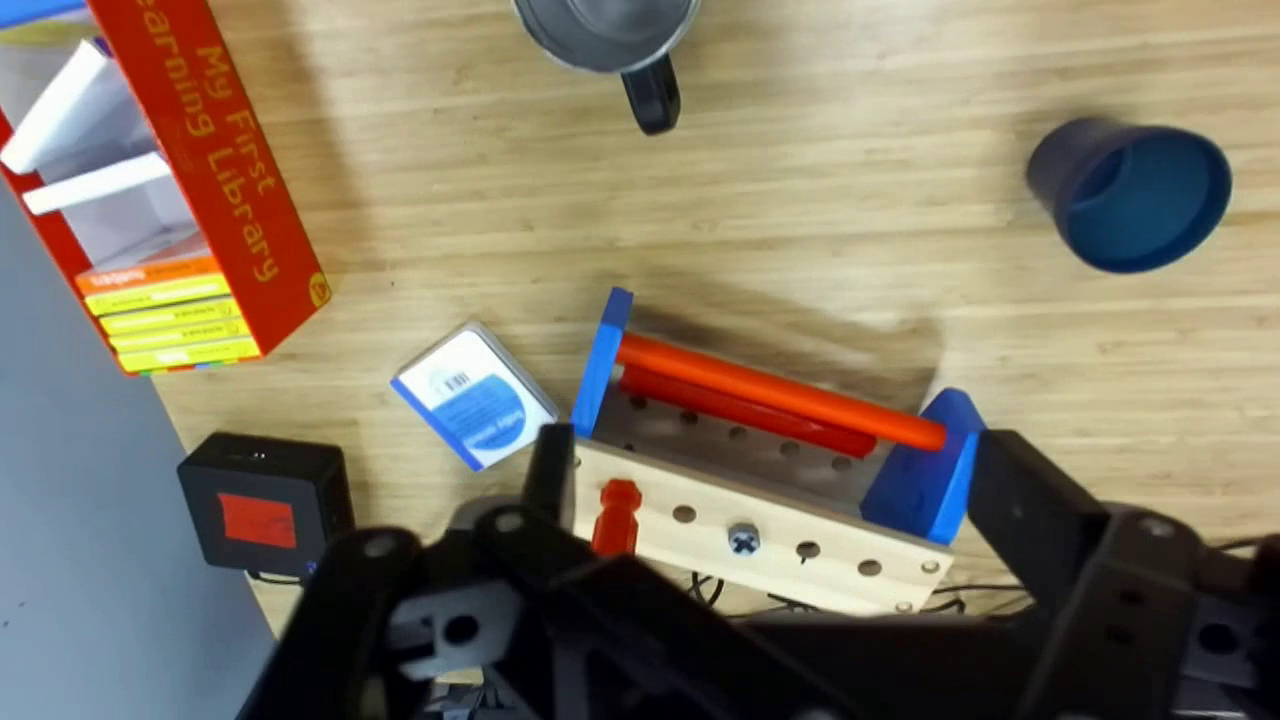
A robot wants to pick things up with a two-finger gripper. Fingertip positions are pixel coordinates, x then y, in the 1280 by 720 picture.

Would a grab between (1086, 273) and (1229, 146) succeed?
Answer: Yes

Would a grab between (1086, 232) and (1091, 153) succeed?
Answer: No

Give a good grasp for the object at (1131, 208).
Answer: [[1053, 251], [1171, 108]]

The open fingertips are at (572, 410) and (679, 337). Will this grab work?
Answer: No

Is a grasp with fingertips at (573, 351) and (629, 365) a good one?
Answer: Yes

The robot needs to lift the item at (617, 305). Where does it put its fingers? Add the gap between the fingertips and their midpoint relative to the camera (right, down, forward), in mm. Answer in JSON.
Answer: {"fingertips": [[576, 340], [632, 358]], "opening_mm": 36, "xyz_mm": [-22, -9, 449]}

